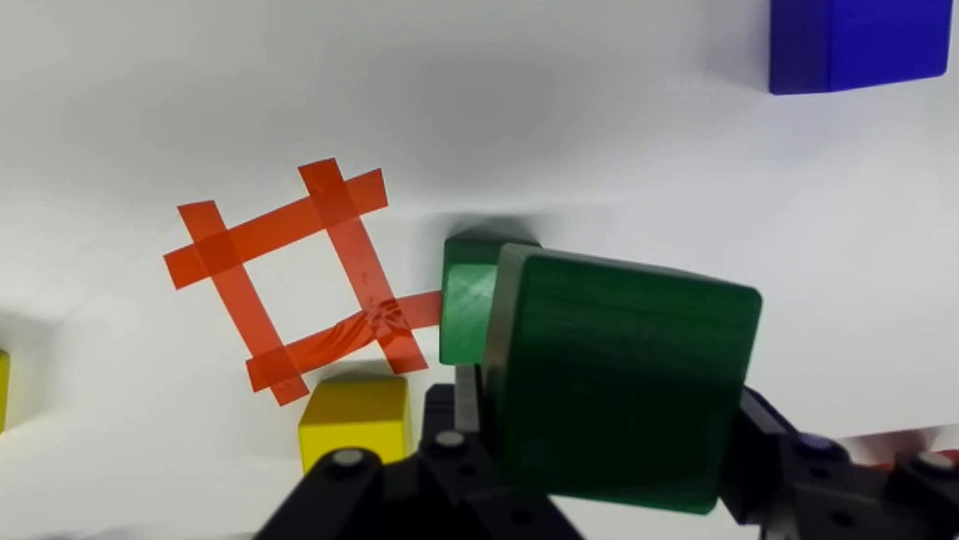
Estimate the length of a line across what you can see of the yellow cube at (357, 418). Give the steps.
Real span ≈ 5.2 cm
Edges: (298, 425), (409, 412)
Span in pixels = sqrt((409 - 298)^2 + (425 - 412)^2) = 112 px
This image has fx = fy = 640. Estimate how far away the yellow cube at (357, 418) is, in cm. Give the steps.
Depth = focal length * real span / span in pixels = 640 * 5.2 / 112 = 29.7 cm
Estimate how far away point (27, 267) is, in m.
0.320
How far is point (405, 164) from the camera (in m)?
0.310
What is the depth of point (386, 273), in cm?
32.7
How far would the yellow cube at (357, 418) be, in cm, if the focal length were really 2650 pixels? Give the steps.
Depth = focal length * real span / span in pixels = 2650 * 5.2 / 112 = 123.0 cm
